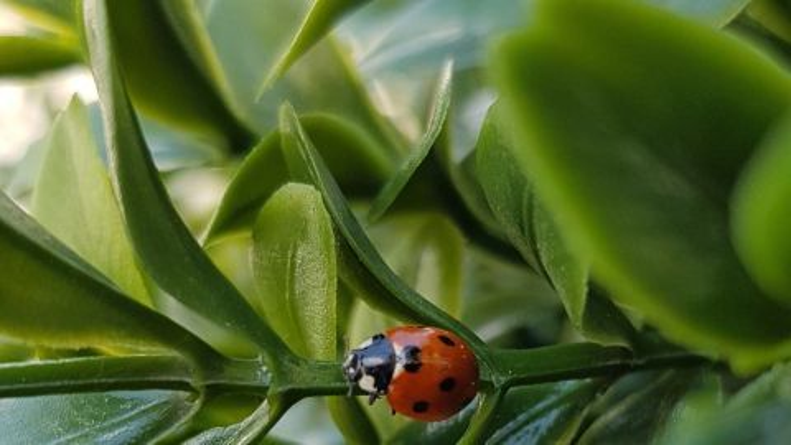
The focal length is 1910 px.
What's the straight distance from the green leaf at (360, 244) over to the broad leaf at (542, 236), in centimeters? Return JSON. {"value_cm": 1.1}
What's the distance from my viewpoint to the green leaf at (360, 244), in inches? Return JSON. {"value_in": 4.2}
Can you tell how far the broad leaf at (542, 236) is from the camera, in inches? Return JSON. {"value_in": 4.0}
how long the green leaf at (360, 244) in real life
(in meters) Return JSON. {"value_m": 0.018}
